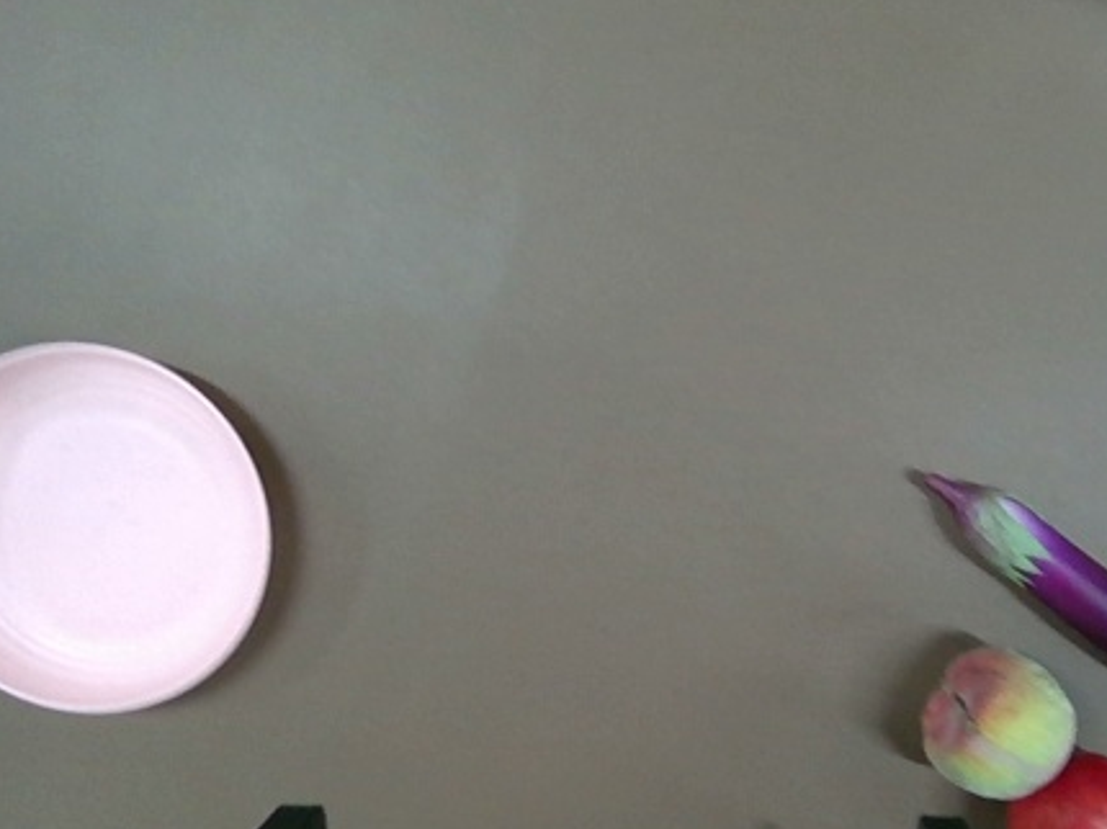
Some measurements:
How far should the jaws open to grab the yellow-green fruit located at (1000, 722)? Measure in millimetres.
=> 74 mm.
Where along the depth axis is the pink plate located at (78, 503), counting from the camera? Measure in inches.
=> 21.4 in.
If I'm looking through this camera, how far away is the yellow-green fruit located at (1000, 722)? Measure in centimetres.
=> 50.5 cm.
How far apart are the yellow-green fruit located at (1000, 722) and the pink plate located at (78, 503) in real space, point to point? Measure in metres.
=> 0.507 m.
